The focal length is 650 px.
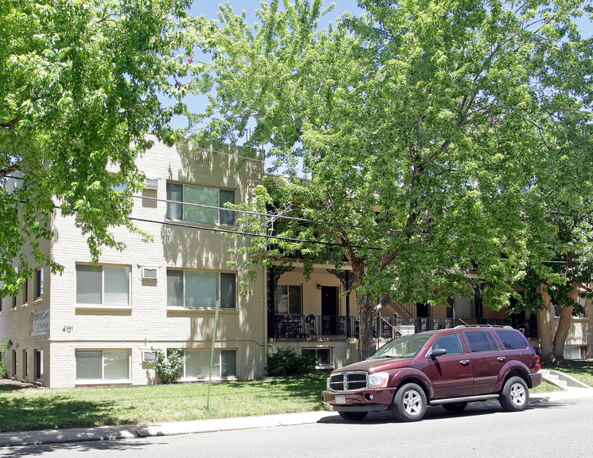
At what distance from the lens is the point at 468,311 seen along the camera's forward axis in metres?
34.5

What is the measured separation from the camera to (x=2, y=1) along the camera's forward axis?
11.6 metres

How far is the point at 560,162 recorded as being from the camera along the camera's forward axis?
17.2 meters

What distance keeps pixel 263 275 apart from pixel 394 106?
1006 centimetres

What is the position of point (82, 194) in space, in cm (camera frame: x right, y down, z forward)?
(-355, -56, 1094)

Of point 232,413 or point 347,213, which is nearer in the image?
point 232,413

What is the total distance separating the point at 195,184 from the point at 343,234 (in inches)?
244

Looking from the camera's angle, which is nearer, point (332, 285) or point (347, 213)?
point (347, 213)

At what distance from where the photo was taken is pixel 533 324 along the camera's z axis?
34.1 meters

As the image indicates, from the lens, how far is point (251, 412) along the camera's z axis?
14573 millimetres

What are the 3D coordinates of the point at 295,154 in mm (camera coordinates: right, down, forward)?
(-22, -2503, 22125)

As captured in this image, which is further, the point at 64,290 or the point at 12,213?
the point at 64,290

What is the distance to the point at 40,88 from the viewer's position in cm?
1204

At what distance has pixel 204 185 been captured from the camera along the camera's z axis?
23495 mm

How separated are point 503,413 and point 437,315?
19.2 m

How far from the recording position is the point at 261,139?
2391 cm

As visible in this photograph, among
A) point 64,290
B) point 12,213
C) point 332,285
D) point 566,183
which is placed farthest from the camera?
point 332,285

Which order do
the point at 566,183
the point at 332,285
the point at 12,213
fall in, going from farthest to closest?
1. the point at 332,285
2. the point at 566,183
3. the point at 12,213

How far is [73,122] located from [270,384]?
39.9ft

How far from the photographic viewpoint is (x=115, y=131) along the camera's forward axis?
11.7 meters

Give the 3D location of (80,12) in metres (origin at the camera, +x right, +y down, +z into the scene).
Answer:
(-3.65, -3.66, 11.27)

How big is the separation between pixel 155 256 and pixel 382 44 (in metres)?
10.2

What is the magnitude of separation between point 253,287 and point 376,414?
409 inches
